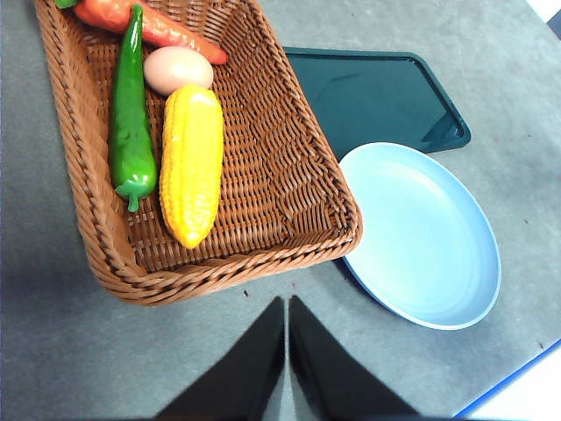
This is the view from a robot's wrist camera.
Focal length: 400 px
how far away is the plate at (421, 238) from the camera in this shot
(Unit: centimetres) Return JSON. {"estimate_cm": 43}
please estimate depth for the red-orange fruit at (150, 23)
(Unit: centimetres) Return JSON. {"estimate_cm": 35}
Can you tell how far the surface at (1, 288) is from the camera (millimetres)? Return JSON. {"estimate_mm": 258}
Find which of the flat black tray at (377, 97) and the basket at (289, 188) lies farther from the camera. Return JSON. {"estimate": "flat black tray"}
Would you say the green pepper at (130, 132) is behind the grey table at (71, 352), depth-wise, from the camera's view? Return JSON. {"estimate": true}
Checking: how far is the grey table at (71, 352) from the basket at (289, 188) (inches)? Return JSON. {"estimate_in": 8}
